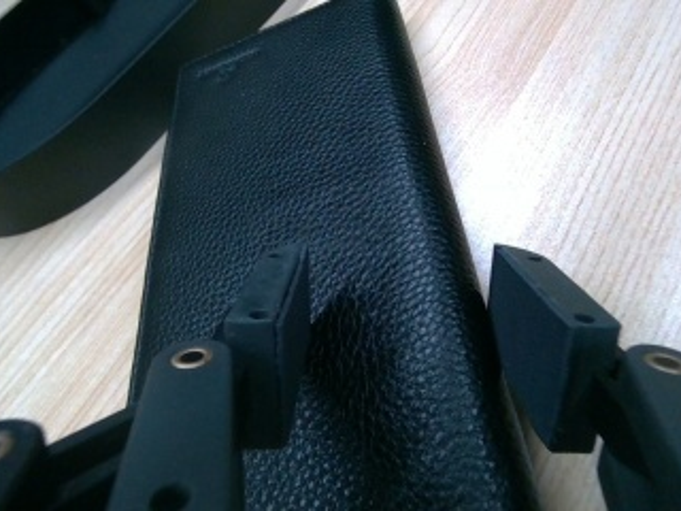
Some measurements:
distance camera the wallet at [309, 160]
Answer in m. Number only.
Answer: 0.133
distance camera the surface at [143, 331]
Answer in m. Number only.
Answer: 0.120
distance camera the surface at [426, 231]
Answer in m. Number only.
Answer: 0.101
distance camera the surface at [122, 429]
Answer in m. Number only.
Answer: 0.065
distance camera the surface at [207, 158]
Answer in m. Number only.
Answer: 0.157
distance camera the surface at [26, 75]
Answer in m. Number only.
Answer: 0.287
